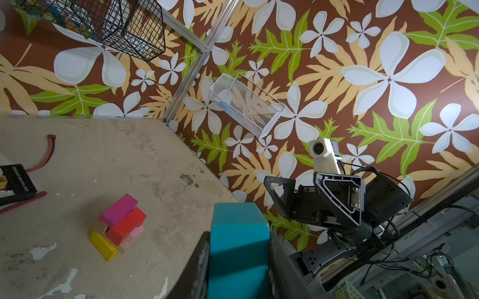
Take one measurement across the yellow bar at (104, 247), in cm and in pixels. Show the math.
Real size ≈ 6.2 cm
Edge pixels: (91, 233), (114, 257)
Size in the image = √((114 − 91)² + (257 − 233)²) = 33 px
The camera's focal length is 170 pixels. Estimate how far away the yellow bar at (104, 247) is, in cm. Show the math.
Distance = focal length × real size ÷ size in the image = 170 × 6.2 ÷ 33 = 31.9 cm
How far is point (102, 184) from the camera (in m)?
0.423
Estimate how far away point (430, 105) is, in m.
0.549
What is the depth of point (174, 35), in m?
0.630
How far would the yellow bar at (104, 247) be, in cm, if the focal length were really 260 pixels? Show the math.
Distance = focal length × real size ÷ size in the image = 260 × 6.2 ÷ 33 = 48.8 cm
